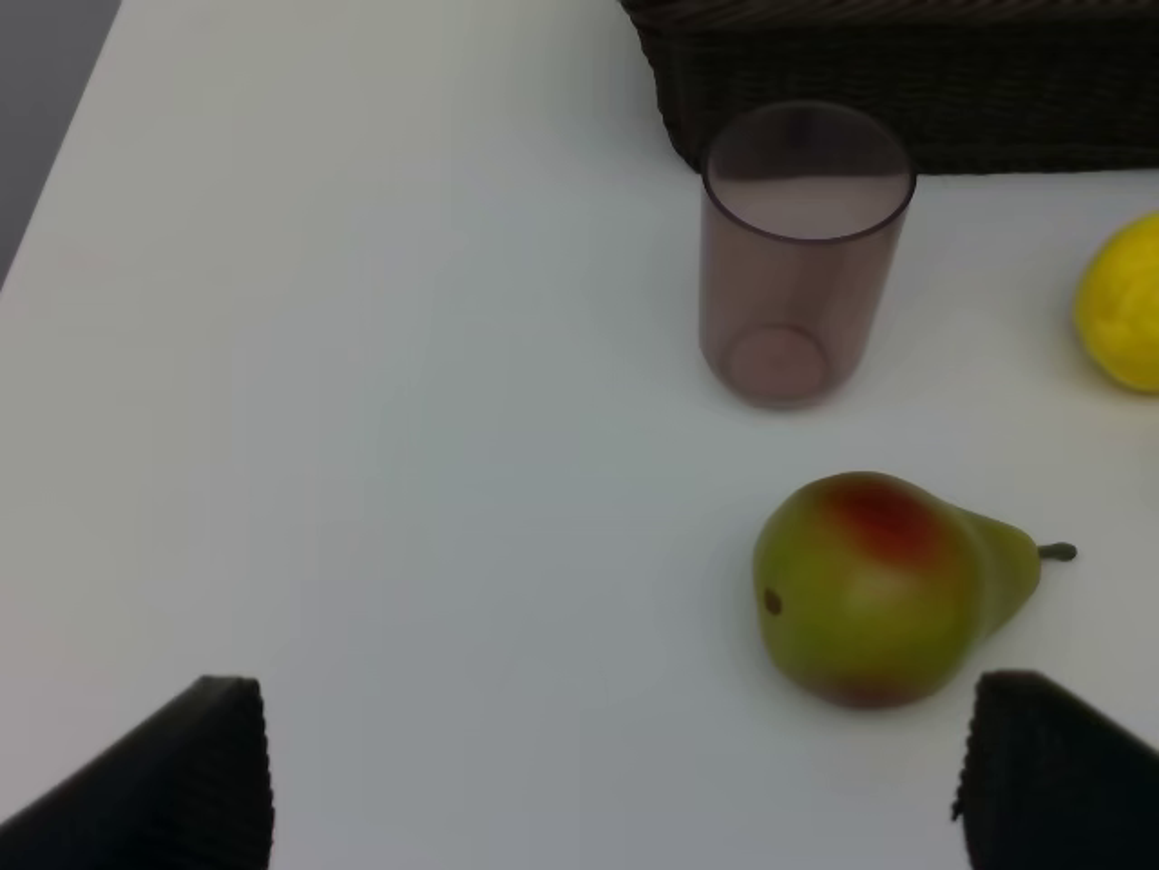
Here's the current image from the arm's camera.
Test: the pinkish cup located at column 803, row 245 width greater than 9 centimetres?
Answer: no
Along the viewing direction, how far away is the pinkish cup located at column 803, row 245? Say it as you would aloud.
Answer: thirty centimetres
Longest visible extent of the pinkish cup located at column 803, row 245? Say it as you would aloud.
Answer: ten centimetres
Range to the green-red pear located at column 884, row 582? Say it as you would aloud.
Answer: twenty-eight centimetres
